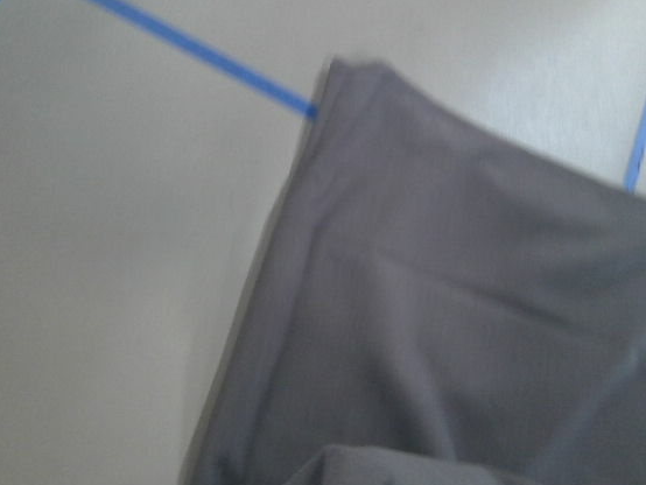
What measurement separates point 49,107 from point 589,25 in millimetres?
362

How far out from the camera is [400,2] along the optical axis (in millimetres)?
358

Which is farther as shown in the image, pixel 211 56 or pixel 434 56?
pixel 434 56

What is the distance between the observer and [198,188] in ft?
1.019

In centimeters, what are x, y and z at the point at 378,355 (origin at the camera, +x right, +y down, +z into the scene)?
(3.1, 6.4, 30.6)

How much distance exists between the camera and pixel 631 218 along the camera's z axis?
35.9 cm

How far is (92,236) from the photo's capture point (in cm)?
29.5

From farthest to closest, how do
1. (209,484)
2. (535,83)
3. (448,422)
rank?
(535,83), (448,422), (209,484)

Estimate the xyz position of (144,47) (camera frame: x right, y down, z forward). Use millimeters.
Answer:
(-105, -114, 319)

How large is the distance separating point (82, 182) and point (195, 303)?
9.1cm

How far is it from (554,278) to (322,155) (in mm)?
164

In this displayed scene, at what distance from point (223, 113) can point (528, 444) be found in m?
0.261

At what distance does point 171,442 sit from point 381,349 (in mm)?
123

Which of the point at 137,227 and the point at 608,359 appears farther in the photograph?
the point at 608,359

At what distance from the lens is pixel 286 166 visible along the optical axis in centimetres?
32.3

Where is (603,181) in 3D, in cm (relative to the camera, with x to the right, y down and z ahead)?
(18.9, -4.1, 36.3)

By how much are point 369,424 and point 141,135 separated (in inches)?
8.16

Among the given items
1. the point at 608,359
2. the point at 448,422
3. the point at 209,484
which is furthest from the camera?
the point at 608,359

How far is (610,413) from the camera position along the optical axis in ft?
1.074

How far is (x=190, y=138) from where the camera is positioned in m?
0.315

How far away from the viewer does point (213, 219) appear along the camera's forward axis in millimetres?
309

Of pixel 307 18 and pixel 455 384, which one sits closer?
pixel 455 384

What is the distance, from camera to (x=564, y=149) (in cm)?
36.3
